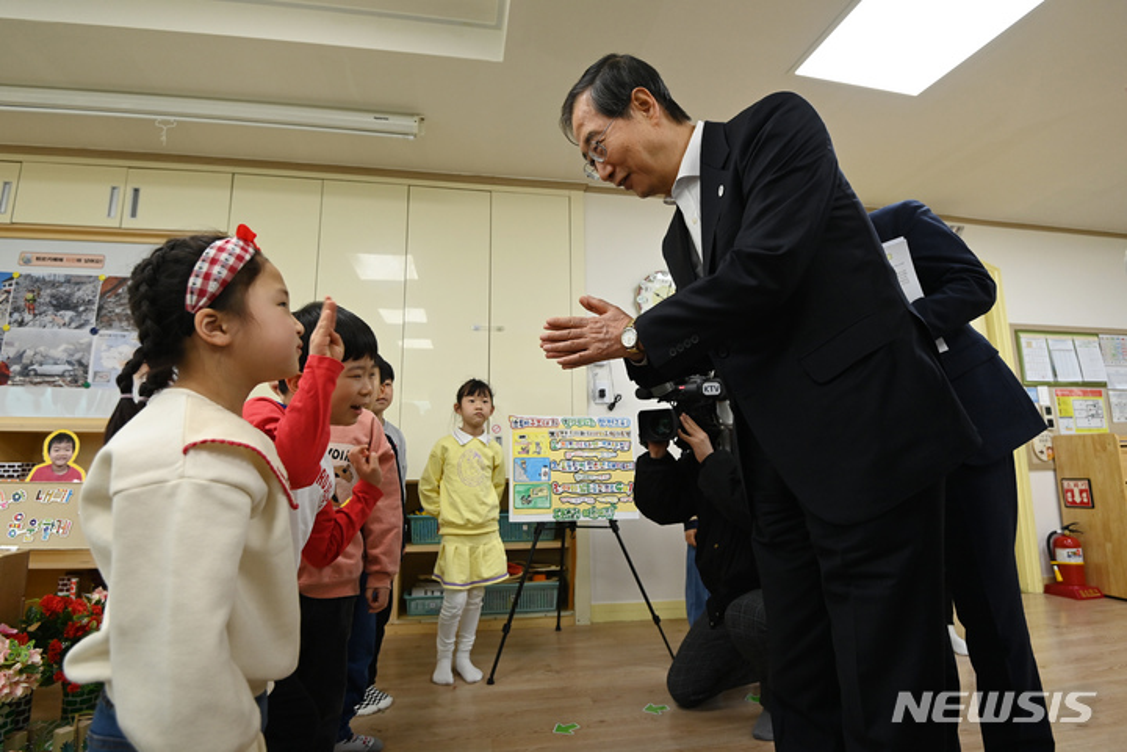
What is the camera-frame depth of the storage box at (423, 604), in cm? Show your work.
Edges: (404, 603), (442, 603)
Physical span parallel to the image plane ~ 19.9 cm
Apparent span = 442 - 404 = 38 px
Focal length ~ 560 px
Depth = focal length * physical span / apparent span = 560 * 19.9 / 38 = 293.3 cm
